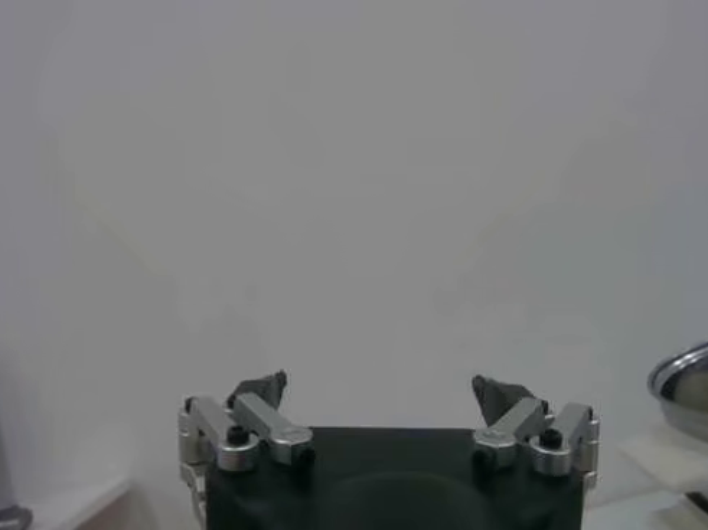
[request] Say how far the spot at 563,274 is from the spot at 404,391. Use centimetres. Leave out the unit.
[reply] 26.2
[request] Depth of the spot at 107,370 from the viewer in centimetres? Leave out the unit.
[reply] 66.1
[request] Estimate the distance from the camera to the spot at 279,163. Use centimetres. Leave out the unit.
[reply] 65.3
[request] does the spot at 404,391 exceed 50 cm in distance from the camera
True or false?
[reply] true
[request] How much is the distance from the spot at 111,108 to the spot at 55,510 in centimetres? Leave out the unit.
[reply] 53.0
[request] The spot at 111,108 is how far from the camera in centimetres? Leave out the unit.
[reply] 67.1
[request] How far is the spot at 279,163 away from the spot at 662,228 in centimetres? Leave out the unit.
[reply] 52.3
